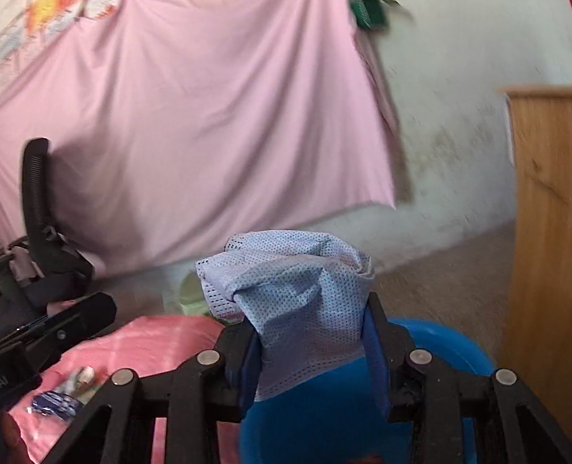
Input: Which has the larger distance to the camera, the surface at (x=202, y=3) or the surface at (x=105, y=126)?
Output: surface at (x=105, y=126)
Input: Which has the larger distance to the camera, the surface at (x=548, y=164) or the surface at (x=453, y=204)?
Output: surface at (x=453, y=204)
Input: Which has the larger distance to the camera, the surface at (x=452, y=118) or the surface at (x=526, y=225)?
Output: surface at (x=452, y=118)
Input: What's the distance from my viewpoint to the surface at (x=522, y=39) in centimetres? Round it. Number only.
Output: 87
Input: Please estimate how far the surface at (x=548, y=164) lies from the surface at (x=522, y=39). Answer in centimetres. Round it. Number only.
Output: 132
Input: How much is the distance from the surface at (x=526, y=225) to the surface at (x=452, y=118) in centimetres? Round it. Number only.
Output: 81
